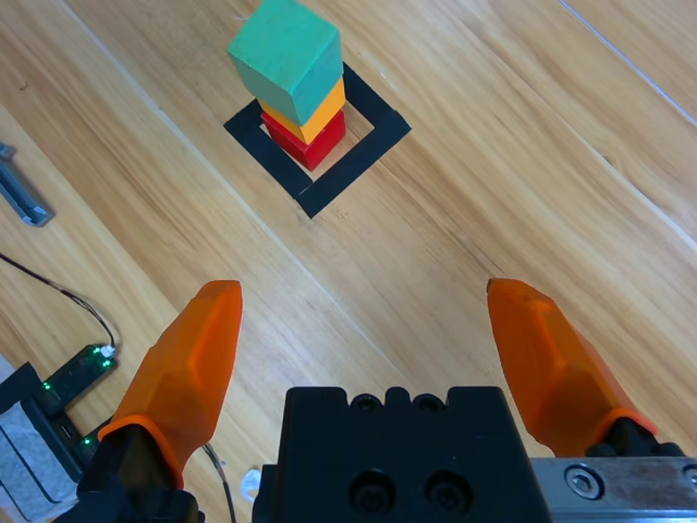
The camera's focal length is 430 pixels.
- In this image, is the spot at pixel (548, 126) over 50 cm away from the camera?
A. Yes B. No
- B
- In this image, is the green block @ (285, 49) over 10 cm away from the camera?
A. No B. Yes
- B
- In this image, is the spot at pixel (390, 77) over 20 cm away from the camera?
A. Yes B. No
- A
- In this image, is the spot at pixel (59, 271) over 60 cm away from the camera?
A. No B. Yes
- A
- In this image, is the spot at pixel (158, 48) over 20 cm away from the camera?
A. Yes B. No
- A
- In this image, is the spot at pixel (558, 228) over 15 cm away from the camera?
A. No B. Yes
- B
